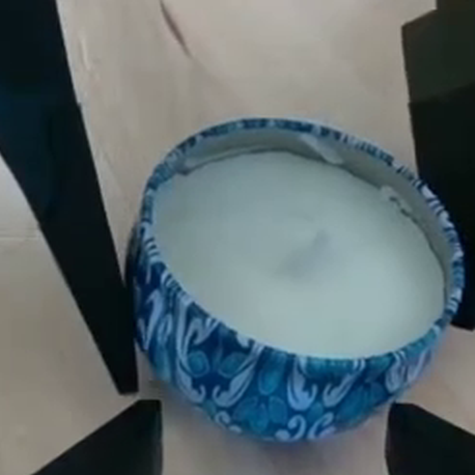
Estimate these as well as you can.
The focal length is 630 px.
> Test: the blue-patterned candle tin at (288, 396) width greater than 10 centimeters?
nope
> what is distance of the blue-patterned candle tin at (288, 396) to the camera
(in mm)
100
